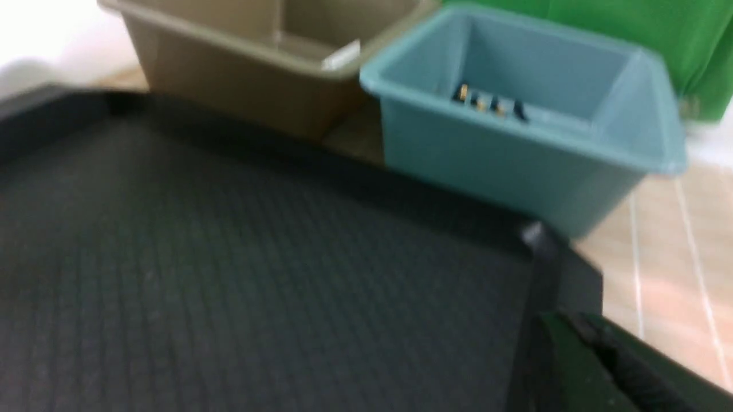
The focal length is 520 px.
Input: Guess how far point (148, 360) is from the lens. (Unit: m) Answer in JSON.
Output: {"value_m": 0.27}
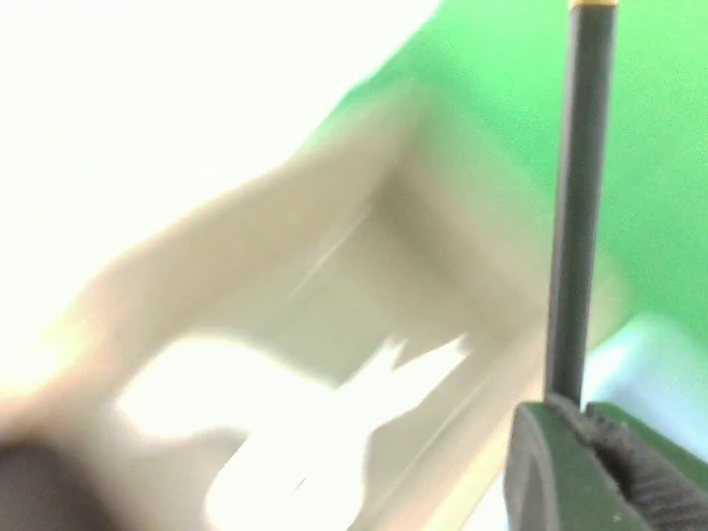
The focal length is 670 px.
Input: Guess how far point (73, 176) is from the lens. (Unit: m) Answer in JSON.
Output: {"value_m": 0.41}
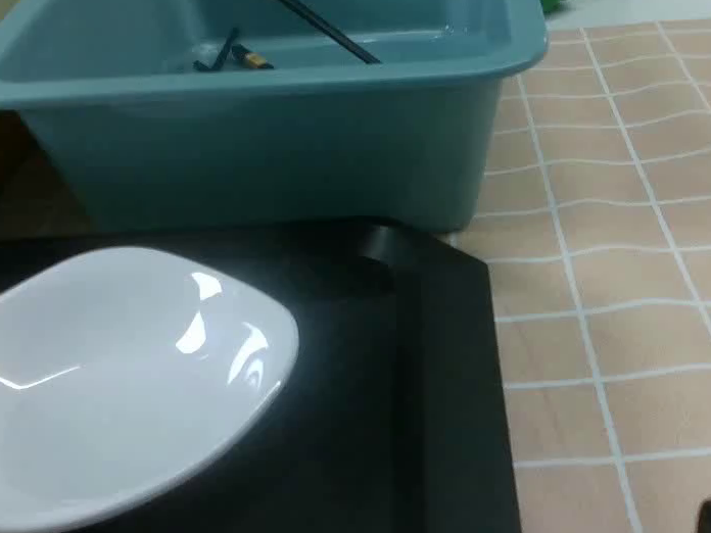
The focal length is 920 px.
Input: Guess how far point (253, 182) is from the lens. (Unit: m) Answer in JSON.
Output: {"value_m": 0.41}
